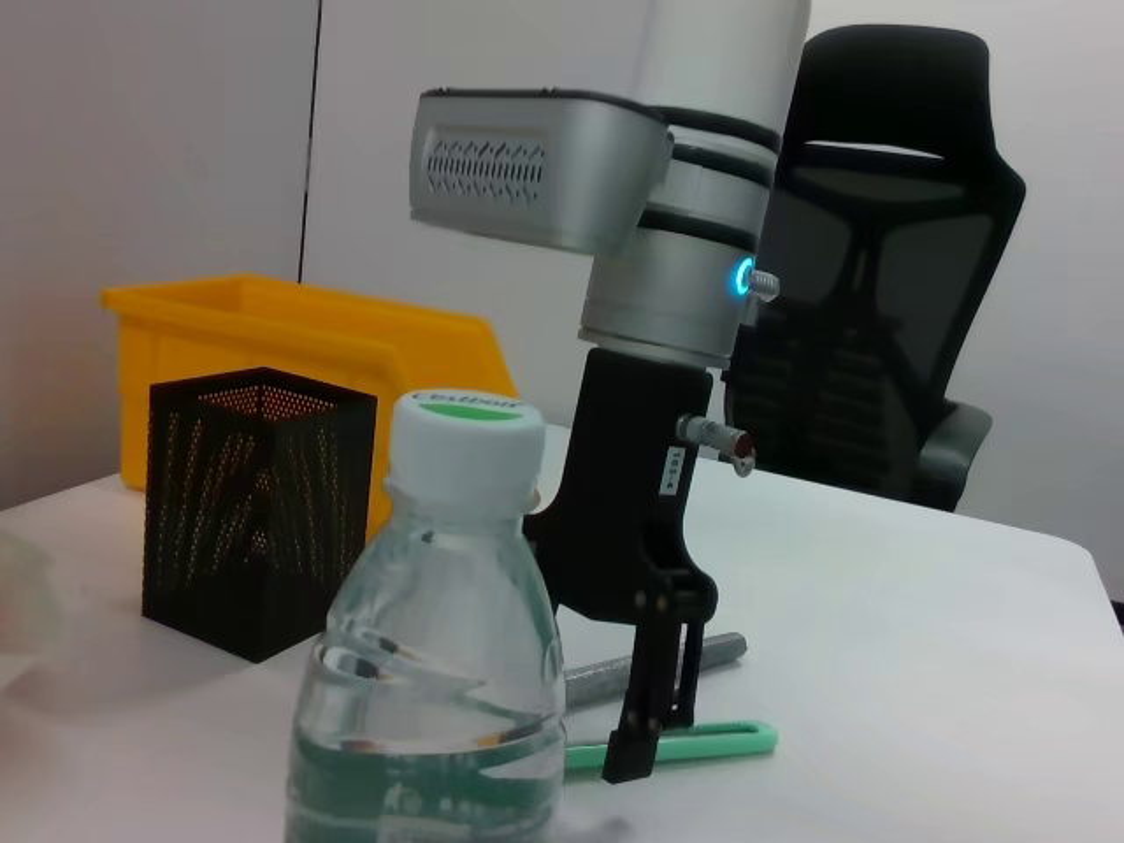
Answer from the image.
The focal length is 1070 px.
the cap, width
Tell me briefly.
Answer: My estimate is 0.030m.
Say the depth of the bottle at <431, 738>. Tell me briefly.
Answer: About 0.200m.
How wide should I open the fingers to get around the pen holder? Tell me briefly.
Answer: Somewhere near 0.096m.
